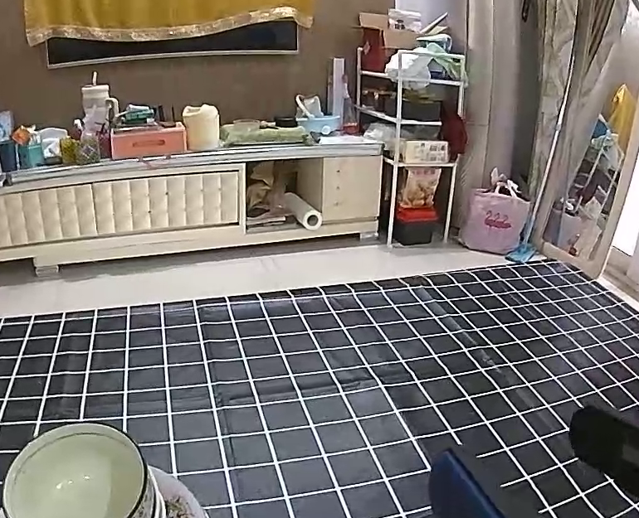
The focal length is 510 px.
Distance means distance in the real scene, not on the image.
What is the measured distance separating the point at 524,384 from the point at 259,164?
1665mm

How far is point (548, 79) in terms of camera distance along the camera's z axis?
204.1cm

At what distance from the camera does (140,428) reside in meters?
0.49

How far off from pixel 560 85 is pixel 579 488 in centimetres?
204.7

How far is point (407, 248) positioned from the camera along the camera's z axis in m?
2.14

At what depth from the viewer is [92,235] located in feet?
5.66

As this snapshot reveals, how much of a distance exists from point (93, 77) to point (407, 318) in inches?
65.78

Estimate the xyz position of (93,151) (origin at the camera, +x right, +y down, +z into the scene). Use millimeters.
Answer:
(-763, -386, 1605)

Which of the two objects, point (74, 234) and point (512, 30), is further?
point (512, 30)

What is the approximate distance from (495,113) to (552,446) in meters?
1.84

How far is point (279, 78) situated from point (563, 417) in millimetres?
1859

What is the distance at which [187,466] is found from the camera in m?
0.45

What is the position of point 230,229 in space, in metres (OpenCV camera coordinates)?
(-0.339, -0.112, 1.926)

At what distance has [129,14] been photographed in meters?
1.70

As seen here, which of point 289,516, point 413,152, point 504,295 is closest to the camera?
point 289,516

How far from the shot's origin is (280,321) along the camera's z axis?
720mm

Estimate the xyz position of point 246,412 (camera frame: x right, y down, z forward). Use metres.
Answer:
(-0.077, 0.169, 0.541)

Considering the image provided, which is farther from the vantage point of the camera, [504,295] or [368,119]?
[368,119]

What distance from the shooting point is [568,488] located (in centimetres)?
45.2

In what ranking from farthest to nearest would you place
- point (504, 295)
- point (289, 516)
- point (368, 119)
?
point (368, 119), point (504, 295), point (289, 516)

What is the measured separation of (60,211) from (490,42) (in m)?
1.87

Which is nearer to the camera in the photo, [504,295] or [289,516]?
[289,516]

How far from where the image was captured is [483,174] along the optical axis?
2.15 m
